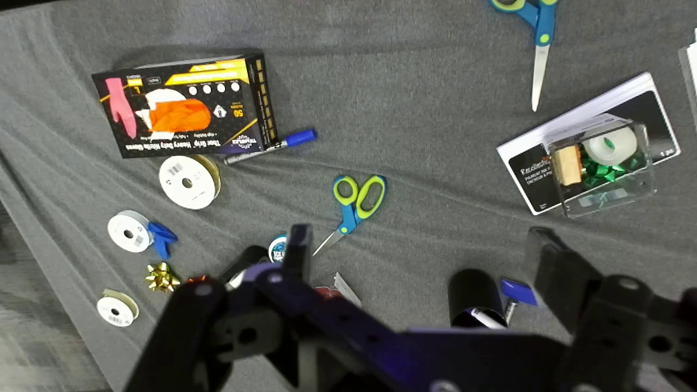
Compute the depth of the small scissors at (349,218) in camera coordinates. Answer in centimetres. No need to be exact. About 67cm.
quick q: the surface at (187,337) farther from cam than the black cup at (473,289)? No.
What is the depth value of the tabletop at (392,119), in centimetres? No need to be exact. About 59cm.
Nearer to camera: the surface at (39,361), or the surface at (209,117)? The surface at (209,117).
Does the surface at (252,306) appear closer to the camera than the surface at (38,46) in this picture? Yes.
